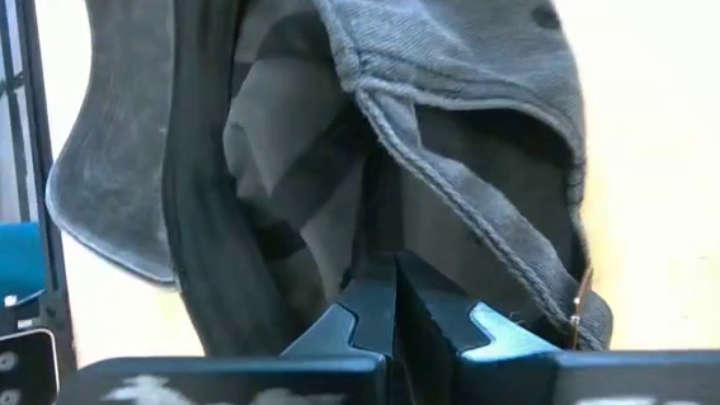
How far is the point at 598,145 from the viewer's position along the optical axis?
4.99 inches

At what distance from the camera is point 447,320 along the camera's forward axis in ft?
0.225

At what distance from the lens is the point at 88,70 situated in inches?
9.45

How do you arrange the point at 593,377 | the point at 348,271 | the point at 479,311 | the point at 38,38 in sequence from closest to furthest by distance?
1. the point at 593,377
2. the point at 479,311
3. the point at 348,271
4. the point at 38,38

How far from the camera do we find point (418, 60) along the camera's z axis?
10.3 centimetres

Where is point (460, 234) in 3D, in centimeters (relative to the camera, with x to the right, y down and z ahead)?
(3.1, 1.0, 12.8)

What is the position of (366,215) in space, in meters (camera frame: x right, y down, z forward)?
(0.002, 0.004, 0.136)

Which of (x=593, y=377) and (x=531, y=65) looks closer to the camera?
(x=593, y=377)

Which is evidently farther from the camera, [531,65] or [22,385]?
[22,385]

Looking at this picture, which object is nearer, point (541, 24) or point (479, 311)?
point (479, 311)

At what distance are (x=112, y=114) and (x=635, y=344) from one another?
0.682 ft

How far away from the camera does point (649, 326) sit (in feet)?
0.391

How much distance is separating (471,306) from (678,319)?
0.277 ft

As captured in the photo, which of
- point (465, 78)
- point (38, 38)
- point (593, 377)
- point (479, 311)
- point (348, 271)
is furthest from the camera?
point (38, 38)

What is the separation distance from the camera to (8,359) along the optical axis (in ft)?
0.679

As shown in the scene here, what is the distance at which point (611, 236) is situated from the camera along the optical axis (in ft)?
0.408

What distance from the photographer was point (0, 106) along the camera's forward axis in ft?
6.177

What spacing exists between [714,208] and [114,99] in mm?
216

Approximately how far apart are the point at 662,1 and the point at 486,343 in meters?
0.123

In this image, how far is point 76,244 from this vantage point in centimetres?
24.1

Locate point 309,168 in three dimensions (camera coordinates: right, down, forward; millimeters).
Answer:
(-17, -11, 137)

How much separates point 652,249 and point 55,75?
32.0 centimetres
